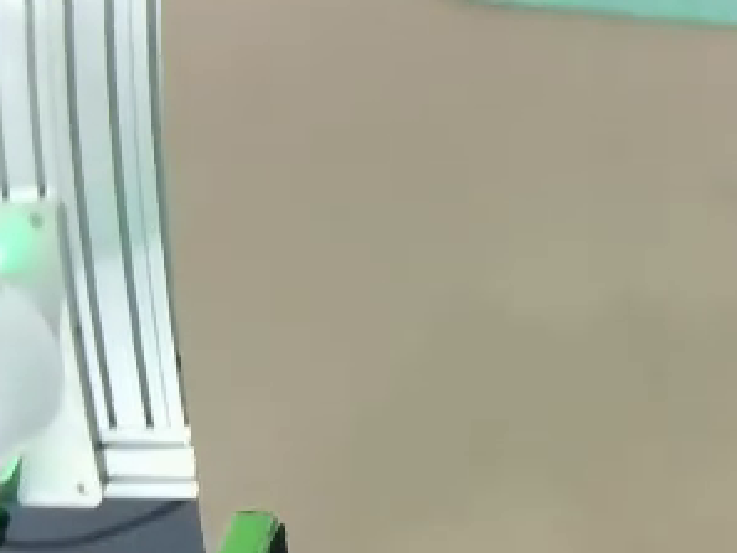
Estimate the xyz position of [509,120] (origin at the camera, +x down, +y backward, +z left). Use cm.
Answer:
(-8.0, -45.0, -7.1)

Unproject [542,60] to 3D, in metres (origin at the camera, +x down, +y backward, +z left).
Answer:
(-0.110, -0.439, -0.086)

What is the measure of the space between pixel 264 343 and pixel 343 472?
91 mm

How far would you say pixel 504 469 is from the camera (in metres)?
0.513

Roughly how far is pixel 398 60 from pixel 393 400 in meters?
0.187

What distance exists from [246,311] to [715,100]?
0.904 feet

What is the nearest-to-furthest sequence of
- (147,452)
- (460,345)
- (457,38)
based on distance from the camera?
(457,38)
(460,345)
(147,452)

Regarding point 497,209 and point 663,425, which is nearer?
point 497,209

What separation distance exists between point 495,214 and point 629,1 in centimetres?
13.1

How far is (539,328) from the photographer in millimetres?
485

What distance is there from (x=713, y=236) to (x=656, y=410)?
10.9 centimetres

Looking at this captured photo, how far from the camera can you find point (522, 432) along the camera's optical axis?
1.658ft

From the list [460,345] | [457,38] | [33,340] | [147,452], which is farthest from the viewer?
[147,452]

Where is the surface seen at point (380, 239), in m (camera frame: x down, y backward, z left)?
(-0.020, -0.472, -0.006)

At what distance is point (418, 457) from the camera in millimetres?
512

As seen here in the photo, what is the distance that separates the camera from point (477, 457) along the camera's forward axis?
20.14 inches

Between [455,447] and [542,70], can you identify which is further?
[455,447]

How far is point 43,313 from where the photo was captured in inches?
24.63

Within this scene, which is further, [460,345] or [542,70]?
[460,345]

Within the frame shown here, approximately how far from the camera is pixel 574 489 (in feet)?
1.697

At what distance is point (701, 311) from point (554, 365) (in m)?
0.089

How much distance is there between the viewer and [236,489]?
523 mm

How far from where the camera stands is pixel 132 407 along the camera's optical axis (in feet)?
2.184
